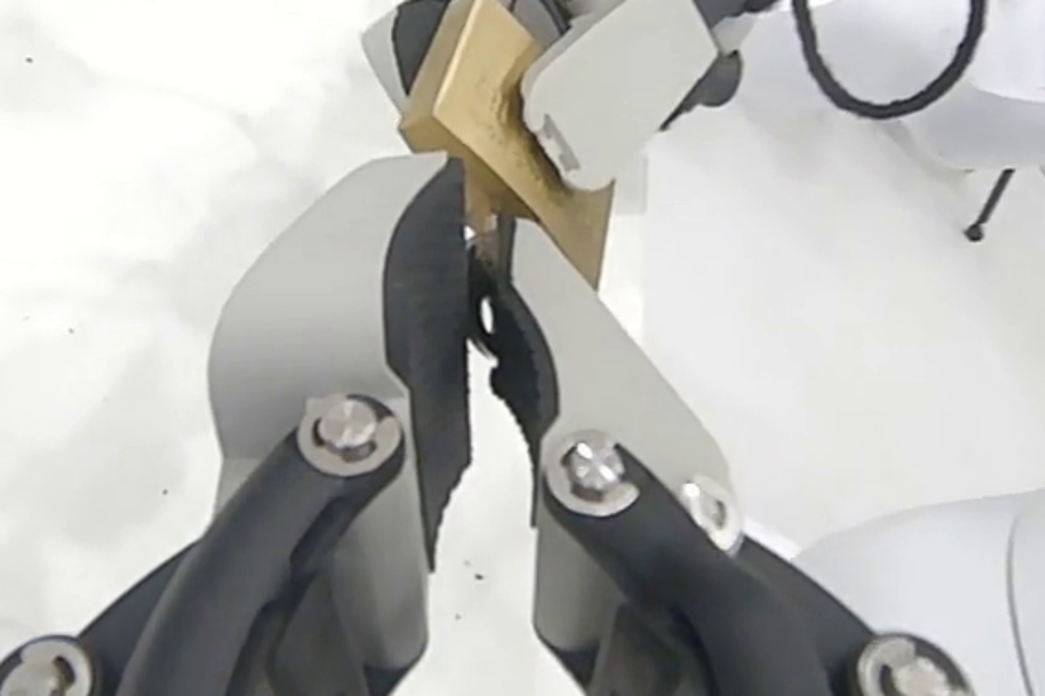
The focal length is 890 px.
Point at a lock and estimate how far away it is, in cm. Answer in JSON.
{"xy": [488, 108], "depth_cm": 13.3}
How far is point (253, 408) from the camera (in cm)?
9.6
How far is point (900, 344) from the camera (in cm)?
218.6
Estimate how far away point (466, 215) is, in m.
0.122
